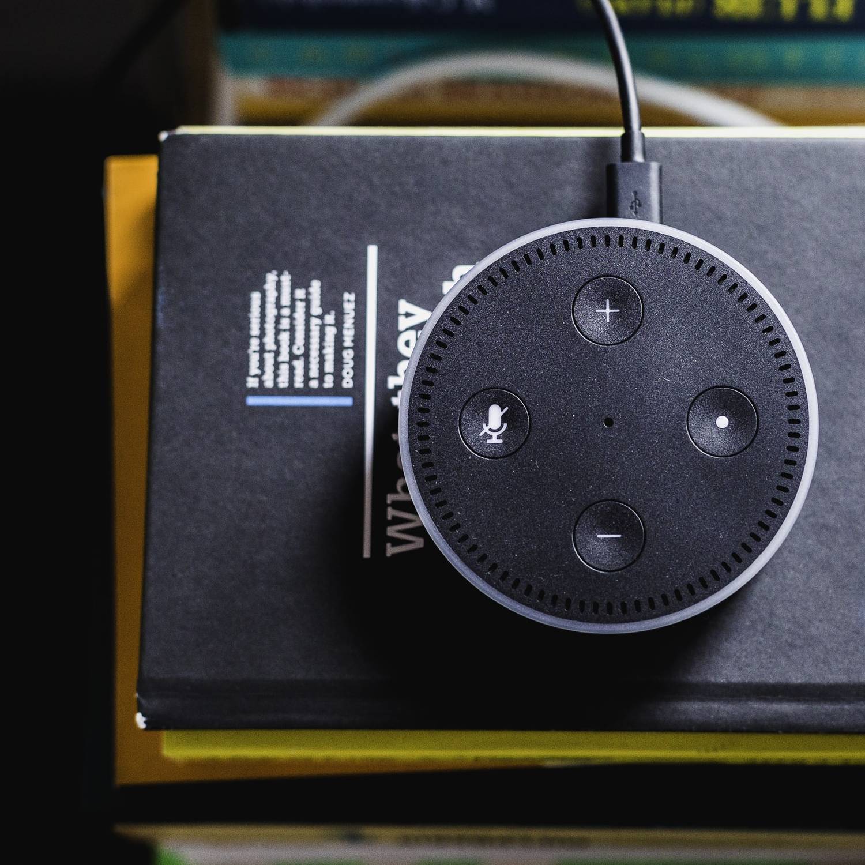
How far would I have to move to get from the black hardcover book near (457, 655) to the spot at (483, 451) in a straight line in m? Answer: 0.048
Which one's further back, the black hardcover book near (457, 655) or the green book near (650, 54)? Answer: green book
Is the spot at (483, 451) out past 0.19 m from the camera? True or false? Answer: True.
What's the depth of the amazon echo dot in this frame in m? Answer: 0.347
